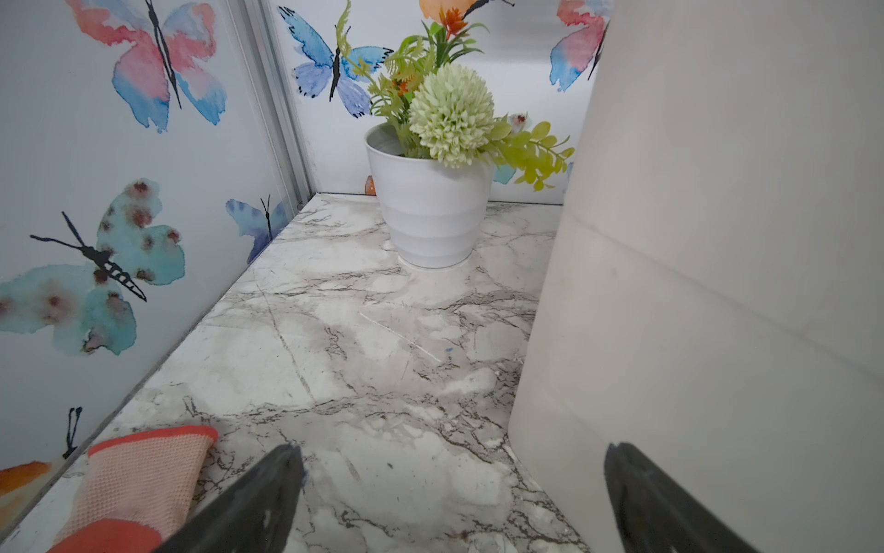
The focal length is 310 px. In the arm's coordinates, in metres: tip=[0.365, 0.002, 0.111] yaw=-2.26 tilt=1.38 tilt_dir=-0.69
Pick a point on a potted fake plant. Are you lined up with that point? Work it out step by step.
Potted fake plant: at (437, 148)
Going straight down, the gripper lands: below the image
Offset right in the image ~ -0.008 m
Offset up in the image ~ 0.185 m
Image right, in the arm's axes = (cos(yaw), sin(yaw)) = (cos(-2.26), sin(-2.26)) = (-0.636, -0.772)
Image up, in the arm's axes = (-sin(yaw), cos(yaw)) = (0.772, -0.636)
Move = offset right * image right + offset up * image up = -0.008 * (-0.636, -0.772) + 0.185 * (0.772, -0.636) = (0.148, -0.111) m
New position = tip + move = (0.365, 0.002) + (0.148, -0.111) = (0.513, -0.109) m
Length of the move = sqrt(0.148**2 + (-0.111)**2) = 0.185 m
Lined up (within 0.02 m)? 0.185 >= 0.02, so no
